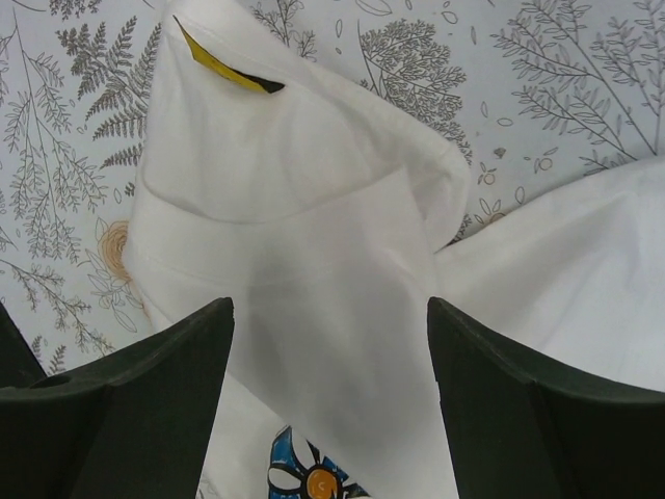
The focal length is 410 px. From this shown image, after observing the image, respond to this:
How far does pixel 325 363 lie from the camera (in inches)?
6.14

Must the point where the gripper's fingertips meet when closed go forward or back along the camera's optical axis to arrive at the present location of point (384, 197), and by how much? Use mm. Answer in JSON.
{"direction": "forward", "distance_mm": 22}

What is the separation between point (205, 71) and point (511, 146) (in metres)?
0.153

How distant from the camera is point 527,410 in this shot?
2.80 inches

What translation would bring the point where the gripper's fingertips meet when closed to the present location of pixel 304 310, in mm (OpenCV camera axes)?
(-9, 2, 8)

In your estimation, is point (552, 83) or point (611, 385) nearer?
point (611, 385)

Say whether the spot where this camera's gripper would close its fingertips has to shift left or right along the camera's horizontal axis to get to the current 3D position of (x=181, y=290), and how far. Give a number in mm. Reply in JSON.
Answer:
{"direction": "left", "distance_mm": 64}

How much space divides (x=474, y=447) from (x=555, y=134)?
0.563 ft

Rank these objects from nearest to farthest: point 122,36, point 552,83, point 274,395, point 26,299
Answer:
point 274,395 → point 552,83 → point 122,36 → point 26,299

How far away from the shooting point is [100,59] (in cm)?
24.3

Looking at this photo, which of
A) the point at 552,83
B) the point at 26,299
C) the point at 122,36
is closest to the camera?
the point at 552,83

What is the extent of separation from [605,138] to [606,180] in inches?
0.81

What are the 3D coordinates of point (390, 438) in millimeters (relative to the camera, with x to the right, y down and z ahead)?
(22, 71, 158)

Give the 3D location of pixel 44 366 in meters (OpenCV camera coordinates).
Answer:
(-0.211, 0.082, 0.295)

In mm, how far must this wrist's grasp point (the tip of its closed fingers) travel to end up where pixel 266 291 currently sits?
27

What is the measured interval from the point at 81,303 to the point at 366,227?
222 millimetres

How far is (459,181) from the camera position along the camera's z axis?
21.5 cm

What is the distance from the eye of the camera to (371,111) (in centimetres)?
21.9

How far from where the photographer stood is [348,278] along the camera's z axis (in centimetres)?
16.0

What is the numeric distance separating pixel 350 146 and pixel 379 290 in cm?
6.3

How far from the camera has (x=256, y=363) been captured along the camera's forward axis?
162mm

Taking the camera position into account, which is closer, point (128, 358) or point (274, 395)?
point (128, 358)

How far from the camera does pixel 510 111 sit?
208 mm

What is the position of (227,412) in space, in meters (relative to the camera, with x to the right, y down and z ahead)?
(-0.071, 0.106, 0.273)

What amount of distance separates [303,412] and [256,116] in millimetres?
117

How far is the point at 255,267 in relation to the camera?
16.2cm
